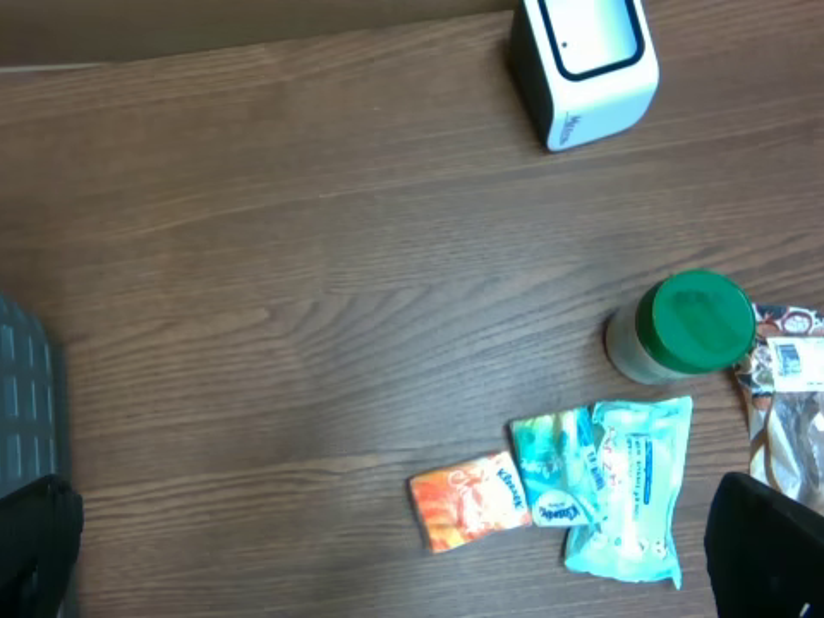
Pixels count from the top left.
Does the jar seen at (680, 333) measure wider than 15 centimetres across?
nope

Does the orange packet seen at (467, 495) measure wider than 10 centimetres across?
nope

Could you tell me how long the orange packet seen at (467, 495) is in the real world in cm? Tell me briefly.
Probably 7 centimetres.

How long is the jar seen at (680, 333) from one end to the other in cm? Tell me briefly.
I'd say 10 centimetres.

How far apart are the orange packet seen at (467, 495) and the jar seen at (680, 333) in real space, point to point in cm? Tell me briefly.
~17 centimetres

